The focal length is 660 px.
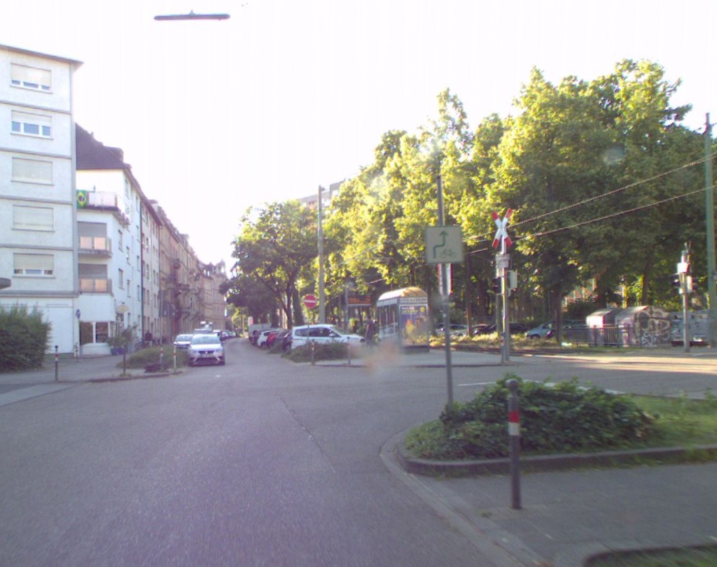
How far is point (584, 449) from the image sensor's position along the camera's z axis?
285 inches

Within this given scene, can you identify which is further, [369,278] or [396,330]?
[369,278]

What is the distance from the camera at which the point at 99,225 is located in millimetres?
44906

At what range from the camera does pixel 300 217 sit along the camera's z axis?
169ft

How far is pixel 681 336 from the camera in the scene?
34.1 meters

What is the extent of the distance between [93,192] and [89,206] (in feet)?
12.3

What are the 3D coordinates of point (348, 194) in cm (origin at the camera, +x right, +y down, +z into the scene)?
(-205, -1026, 7949)

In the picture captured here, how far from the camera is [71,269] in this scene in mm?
39427

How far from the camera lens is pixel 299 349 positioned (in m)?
32.5

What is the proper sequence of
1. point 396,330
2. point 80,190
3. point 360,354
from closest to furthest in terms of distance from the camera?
1. point 360,354
2. point 396,330
3. point 80,190

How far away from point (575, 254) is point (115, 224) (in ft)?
100

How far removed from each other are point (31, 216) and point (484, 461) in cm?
3825

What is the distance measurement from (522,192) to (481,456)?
30.5 meters

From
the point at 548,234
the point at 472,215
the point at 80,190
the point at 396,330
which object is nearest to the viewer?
the point at 396,330

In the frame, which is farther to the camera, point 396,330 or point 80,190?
point 80,190

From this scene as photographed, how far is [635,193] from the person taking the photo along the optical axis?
117 feet

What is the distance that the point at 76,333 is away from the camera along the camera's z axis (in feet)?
129

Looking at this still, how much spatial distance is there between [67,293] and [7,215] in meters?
5.88

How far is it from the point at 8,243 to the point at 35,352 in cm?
1484

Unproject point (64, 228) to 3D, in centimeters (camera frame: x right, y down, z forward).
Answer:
(-1877, -356, 3929)

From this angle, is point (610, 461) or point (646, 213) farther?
point (646, 213)

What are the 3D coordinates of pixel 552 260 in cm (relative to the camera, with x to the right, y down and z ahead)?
(987, -113, 3900)

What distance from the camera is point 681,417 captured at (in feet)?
27.1
